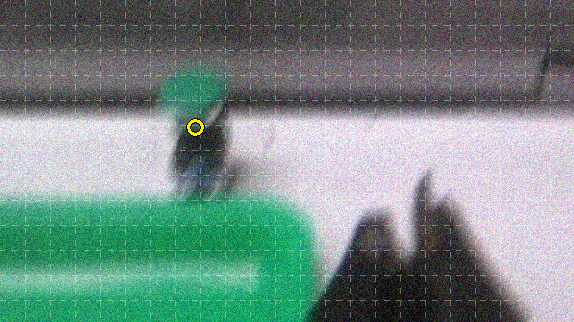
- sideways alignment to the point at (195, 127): Left by 12 cm.
